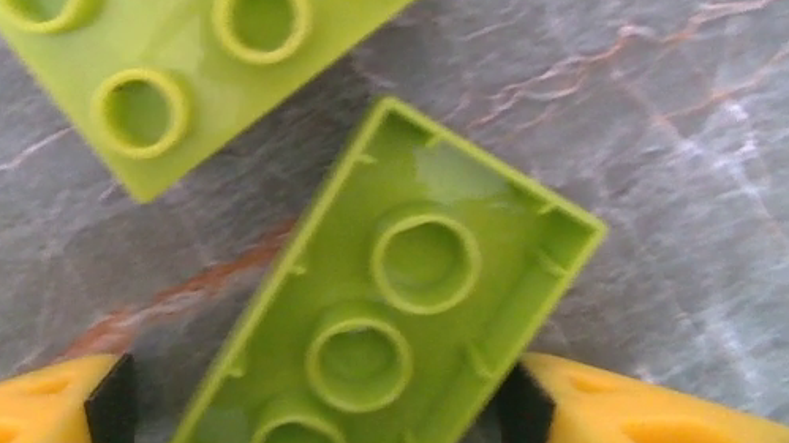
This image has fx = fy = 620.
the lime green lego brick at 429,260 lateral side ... right
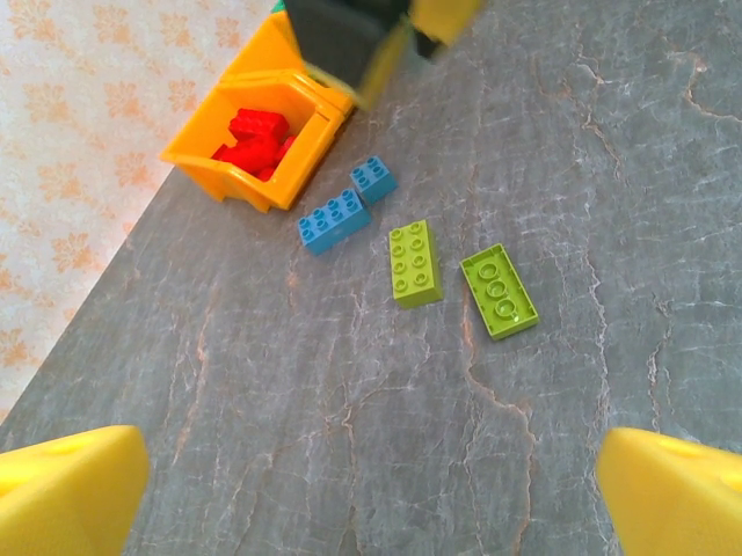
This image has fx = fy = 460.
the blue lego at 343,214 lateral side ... left
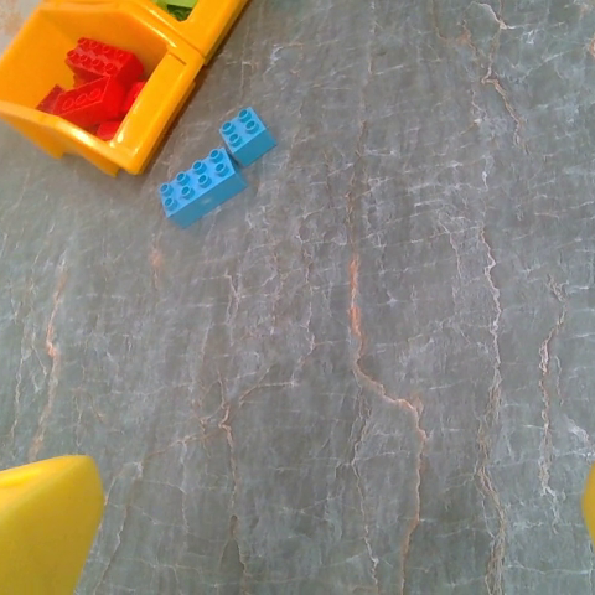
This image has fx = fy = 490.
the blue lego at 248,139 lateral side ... left
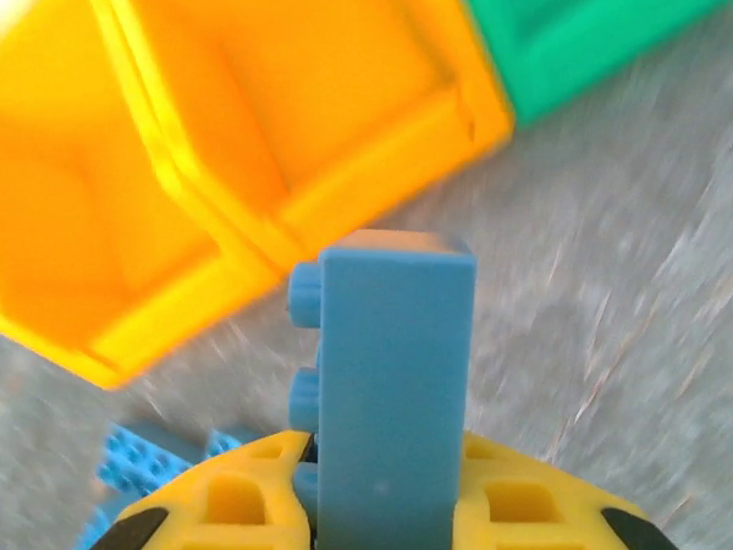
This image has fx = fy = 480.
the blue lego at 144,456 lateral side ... left
